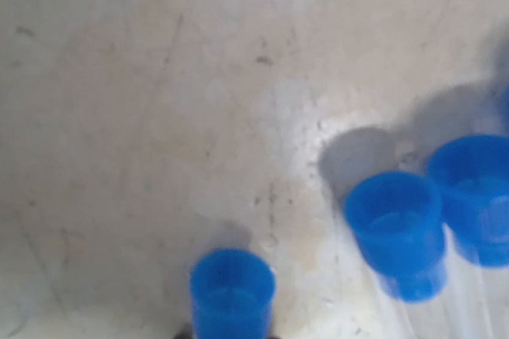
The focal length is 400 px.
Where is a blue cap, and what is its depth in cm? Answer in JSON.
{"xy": [232, 294], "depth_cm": 7.7}
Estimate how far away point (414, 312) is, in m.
0.09
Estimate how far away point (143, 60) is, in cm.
6.1
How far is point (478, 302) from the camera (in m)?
0.09
